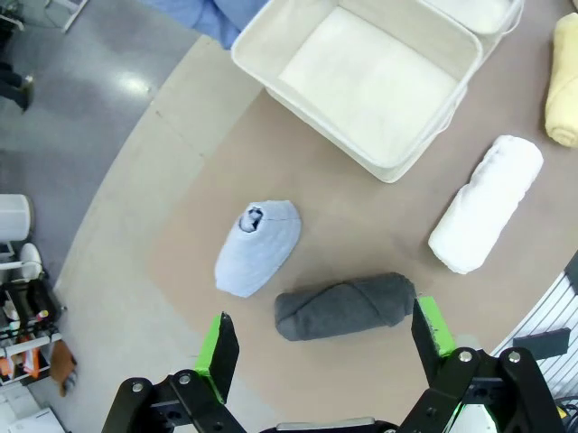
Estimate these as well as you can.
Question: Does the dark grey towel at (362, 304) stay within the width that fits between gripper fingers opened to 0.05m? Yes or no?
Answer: no

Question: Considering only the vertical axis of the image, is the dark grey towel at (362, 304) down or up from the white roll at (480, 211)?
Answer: down

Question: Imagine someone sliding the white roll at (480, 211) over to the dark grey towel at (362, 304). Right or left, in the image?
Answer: left

